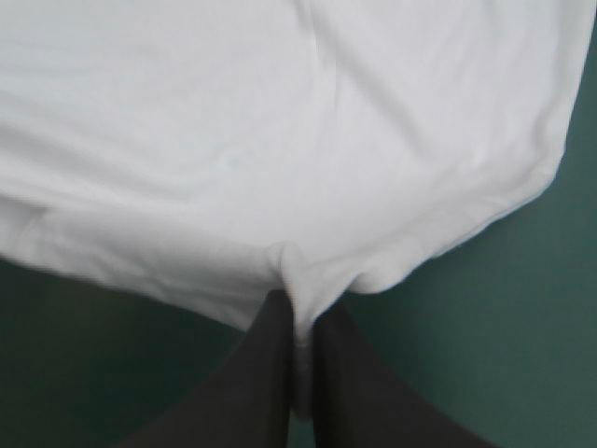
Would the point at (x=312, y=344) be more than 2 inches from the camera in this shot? Yes.
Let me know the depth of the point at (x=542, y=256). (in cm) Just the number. 25
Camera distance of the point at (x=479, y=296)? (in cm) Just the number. 25
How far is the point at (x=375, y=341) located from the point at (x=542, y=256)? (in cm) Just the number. 10
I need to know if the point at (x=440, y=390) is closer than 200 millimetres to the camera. No.
